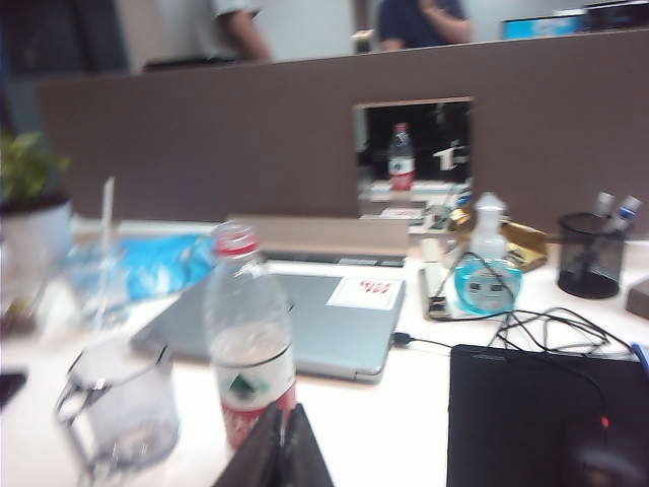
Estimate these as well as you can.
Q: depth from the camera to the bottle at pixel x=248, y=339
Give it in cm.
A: 33.7 cm.
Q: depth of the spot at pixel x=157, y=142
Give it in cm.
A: 95.5 cm.
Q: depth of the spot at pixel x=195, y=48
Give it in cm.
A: 258.9 cm.
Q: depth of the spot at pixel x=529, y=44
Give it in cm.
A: 71.4 cm.
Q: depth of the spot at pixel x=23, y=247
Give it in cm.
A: 81.7 cm.
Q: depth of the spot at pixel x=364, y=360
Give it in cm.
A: 51.1 cm.
